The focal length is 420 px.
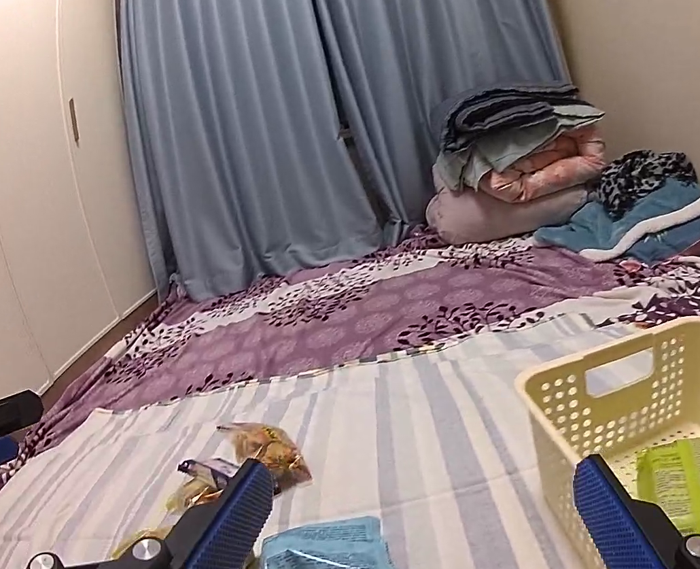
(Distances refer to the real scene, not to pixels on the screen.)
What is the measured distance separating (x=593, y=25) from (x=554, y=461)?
1.734 m

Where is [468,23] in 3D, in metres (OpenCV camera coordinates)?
(0.436, -1.131, 1.483)

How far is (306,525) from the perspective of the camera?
294 millimetres

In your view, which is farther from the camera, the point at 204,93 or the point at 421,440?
the point at 204,93

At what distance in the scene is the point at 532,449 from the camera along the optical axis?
32.7 centimetres

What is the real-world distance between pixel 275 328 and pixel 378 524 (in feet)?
2.786

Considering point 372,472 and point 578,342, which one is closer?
point 372,472

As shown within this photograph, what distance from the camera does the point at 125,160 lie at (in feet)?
4.954

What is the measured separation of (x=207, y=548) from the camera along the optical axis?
73 mm

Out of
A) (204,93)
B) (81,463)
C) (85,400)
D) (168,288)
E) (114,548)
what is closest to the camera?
(114,548)

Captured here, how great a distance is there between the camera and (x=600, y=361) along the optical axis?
0.874 feet

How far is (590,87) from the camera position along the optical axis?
139.6 centimetres

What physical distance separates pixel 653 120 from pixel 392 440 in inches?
53.95

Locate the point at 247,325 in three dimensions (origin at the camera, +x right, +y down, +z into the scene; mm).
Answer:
(-303, 114, 1200)

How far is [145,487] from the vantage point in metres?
0.446

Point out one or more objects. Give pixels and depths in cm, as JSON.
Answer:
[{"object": "light blue packet", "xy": [323, 557], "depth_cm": 24.1}, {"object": "purple quilt", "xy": [357, 313], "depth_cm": 106.2}]

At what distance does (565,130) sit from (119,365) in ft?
5.265

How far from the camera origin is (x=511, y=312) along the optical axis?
84.5cm
